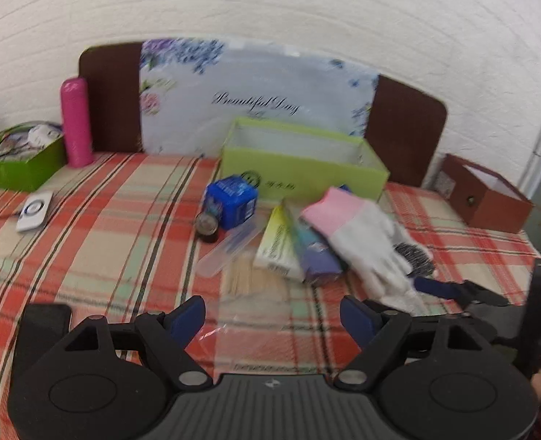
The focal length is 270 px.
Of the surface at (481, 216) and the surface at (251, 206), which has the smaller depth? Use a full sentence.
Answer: Checking the surface at (481, 216) against the surface at (251, 206), the one with less depth is the surface at (251, 206).
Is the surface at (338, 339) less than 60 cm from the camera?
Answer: Yes.
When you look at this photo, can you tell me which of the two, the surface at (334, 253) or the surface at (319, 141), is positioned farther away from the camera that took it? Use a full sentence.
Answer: In terms of distance to the camera, between the surface at (334, 253) and the surface at (319, 141) the larger belongs to the surface at (319, 141).
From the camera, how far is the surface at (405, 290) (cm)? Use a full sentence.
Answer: Looking through the camera, the surface at (405, 290) is about 29.8 cm away.
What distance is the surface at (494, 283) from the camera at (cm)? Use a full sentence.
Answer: The surface at (494, 283) is at a depth of 38.2 cm.
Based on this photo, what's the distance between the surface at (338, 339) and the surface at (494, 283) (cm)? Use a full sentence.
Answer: The estimated distance from the surface at (494, 283) to the surface at (338, 339) is 38.1 cm.
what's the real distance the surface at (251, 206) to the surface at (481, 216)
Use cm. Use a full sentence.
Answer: The surface at (251, 206) and the surface at (481, 216) are 53.4 cm apart.
